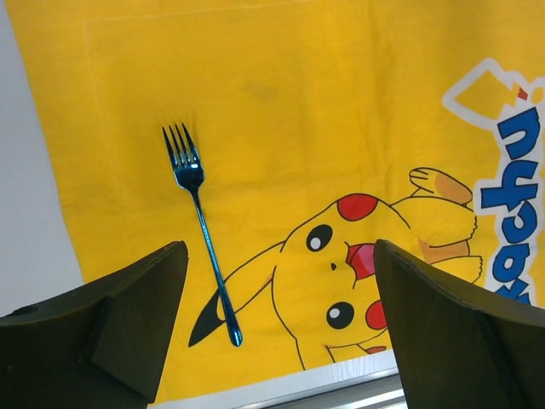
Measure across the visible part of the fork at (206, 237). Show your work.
Physical size ≈ 21.4 cm
Opposite edges: (175, 124), (237, 346)
Size in the image = sqrt((237 - 175)^2 + (346 - 124)^2) = 230 px
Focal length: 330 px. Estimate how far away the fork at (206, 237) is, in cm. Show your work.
Depth = focal length * physical size / size in the image = 330 * 21.4 / 230 = 30.7 cm
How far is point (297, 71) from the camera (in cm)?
28.0
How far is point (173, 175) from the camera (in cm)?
27.9
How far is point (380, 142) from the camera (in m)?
0.31
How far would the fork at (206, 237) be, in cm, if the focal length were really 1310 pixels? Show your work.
Depth = focal length * physical size / size in the image = 1310 * 21.4 / 230 = 121.9 cm
